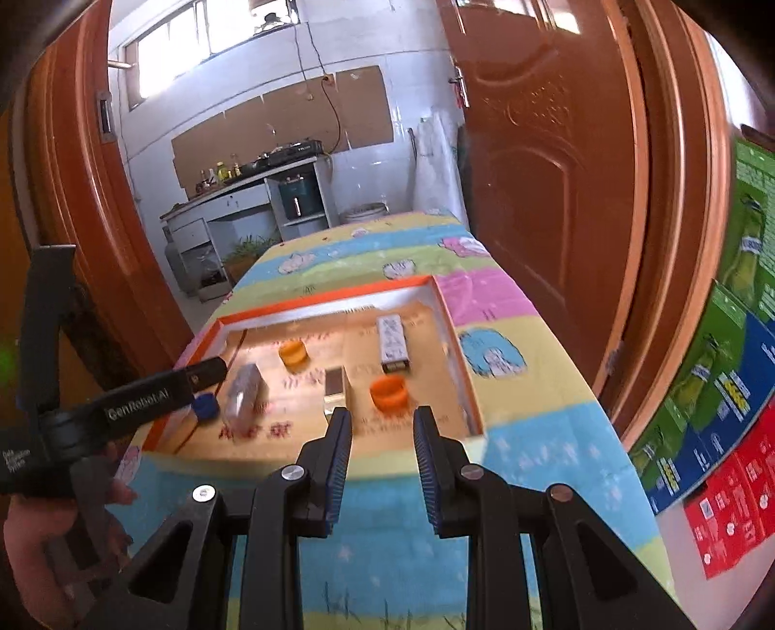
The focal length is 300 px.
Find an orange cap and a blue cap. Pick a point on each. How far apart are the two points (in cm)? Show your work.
Orange cap: at (388, 393), depth ≈ 23.3 cm
Blue cap: at (205, 405), depth ≈ 25.6 cm
Offset in the image plane ≈ 18.6 cm
Depth offset = 25.6 − 23.3 = 2.3 cm
Straight-line distance = √(offset in the image plane² + depth offset²) = √(18.6² + 2.3²) = 18.7 cm
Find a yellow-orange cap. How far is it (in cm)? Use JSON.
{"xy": [292, 353], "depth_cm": 30.6}
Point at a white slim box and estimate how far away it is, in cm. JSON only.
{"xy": [394, 338], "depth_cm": 29.2}
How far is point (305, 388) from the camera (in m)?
0.272
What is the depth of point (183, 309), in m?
2.020
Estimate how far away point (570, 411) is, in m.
0.199
